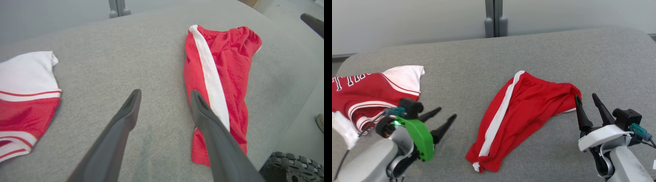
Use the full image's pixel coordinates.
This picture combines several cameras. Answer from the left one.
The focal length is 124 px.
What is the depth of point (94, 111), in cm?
19.5
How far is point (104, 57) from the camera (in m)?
0.254
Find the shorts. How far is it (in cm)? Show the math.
Pixel: (228, 63)
Opposite edges: (184, 81), (246, 90)
Size in pixels = sqrt((246 - 184)^2 + (90 - 81)^2) = 63 px
Actual size: about 11.2 cm
Distance from the camera = focal length * actual size / size in pixels = 124 * 11.2 / 63 = 22.0 cm
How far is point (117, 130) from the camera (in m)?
0.068
